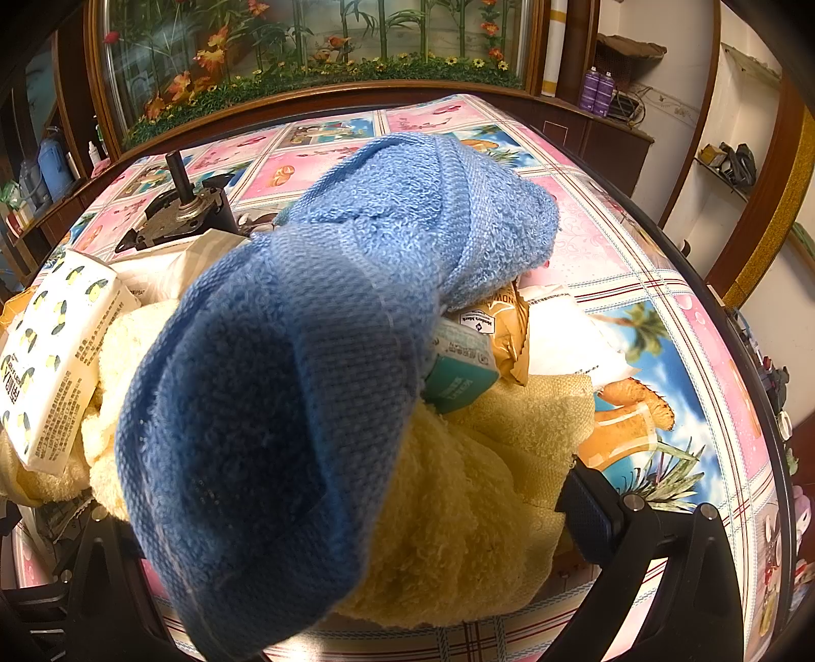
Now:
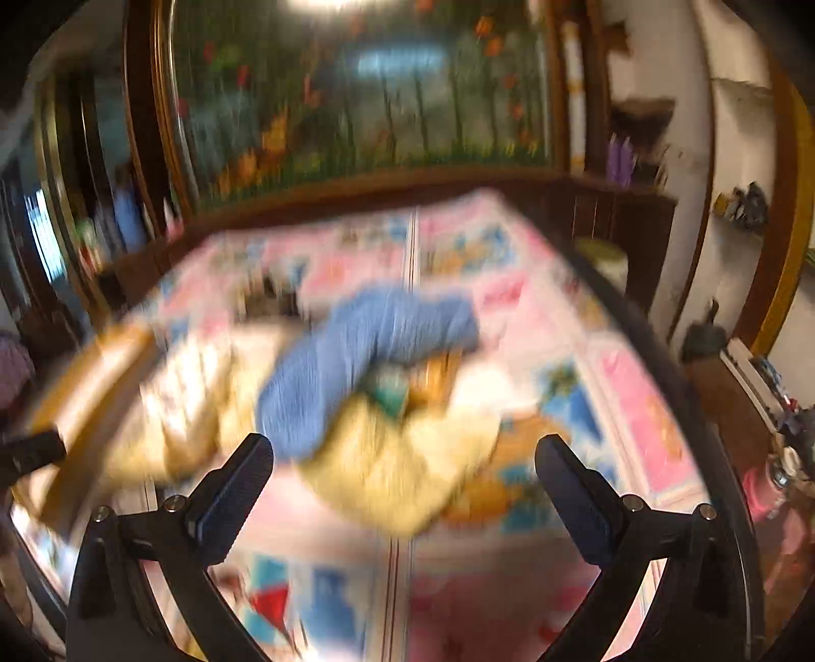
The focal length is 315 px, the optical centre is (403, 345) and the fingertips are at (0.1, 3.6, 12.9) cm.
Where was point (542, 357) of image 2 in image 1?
[613, 292]
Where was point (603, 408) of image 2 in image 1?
[698, 370]
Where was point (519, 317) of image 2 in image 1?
[566, 235]
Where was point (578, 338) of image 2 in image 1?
[646, 270]
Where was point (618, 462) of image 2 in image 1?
[720, 444]
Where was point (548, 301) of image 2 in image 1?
[596, 217]
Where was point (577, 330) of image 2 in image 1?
[642, 260]
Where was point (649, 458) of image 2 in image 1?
[743, 439]
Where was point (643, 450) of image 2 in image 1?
[738, 429]
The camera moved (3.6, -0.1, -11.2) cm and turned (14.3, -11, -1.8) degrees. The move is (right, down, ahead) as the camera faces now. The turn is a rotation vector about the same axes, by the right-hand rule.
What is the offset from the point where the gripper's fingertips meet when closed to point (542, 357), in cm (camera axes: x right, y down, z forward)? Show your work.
Same point in image 1: (613, 292)
Lens distortion: too large to triangulate
Depth ≈ 23.8 cm
Right of the camera ≈ 11.2 cm
Down from the camera ≈ 0.9 cm
From the fingertips = (right, down, depth) - fingertips = (11.2, 0.9, 23.8) - (0.1, 3.6, 12.9) = (11.1, -2.7, 10.9) cm
Would closing now pinch that exact spot? no
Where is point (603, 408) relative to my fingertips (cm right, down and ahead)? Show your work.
Same point in image 1: (698, 370)
Lens distortion: too large to triangulate
Depth ≈ 18.6 cm
Right of the camera ≈ 14.0 cm
Down from the camera ≈ 4.4 cm
From the fingertips = (right, down, depth) - fingertips = (14.0, 4.4, 18.6) - (0.1, 3.6, 12.9) = (13.9, 0.8, 5.7) cm
Would closing now pinch that exact spot? no
